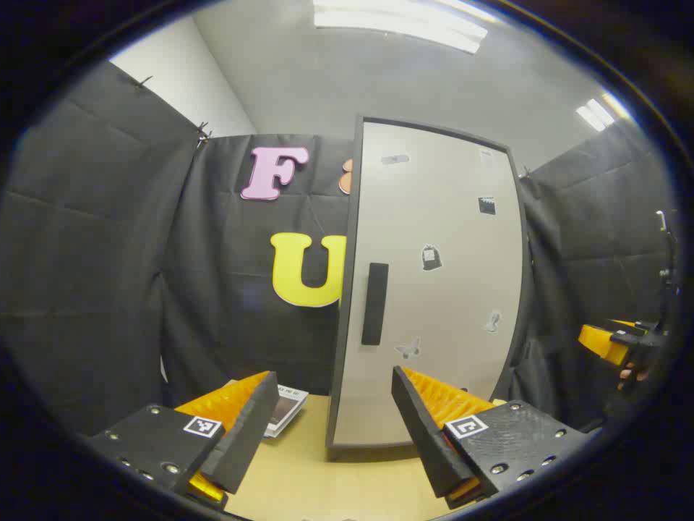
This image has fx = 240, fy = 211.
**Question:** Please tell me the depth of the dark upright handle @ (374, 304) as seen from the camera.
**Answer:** 14.5 in

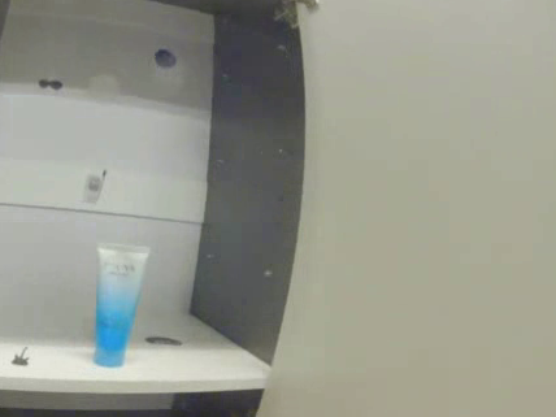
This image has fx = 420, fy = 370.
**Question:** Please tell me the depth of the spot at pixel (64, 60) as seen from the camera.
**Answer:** 24.0 in

